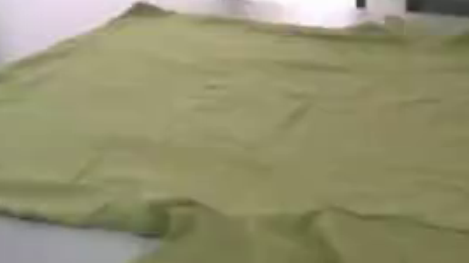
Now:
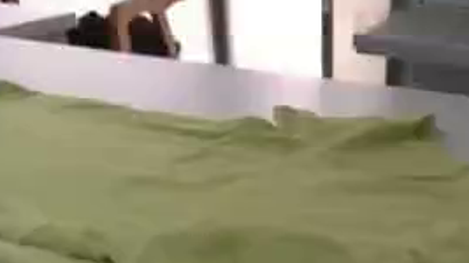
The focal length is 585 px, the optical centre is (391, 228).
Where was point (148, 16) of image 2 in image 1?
out of view
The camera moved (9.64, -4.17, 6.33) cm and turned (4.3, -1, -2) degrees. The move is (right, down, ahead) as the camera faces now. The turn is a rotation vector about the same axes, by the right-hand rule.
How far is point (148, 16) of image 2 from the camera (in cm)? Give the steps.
Same point in image 1: out of view, so can't triangulate
Depth ≈ 163.1 cm
